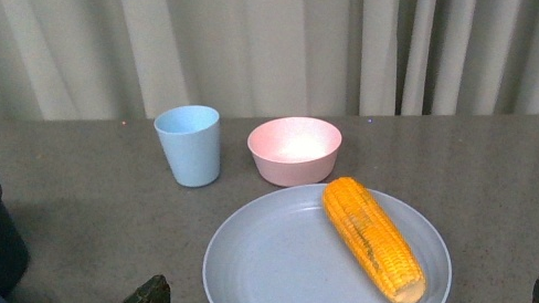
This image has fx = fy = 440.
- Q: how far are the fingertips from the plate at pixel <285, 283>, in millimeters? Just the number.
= 320
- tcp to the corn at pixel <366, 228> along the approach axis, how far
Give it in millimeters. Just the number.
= 257
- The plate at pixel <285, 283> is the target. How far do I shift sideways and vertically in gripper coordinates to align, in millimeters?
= 35 left, 214 down
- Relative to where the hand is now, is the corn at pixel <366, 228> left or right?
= right
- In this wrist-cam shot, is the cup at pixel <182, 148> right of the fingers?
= no
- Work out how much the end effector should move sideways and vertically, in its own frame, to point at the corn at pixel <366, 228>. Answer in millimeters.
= 39 right, 167 down
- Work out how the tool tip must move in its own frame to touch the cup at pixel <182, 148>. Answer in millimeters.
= 162 left, 149 down, 389 forward
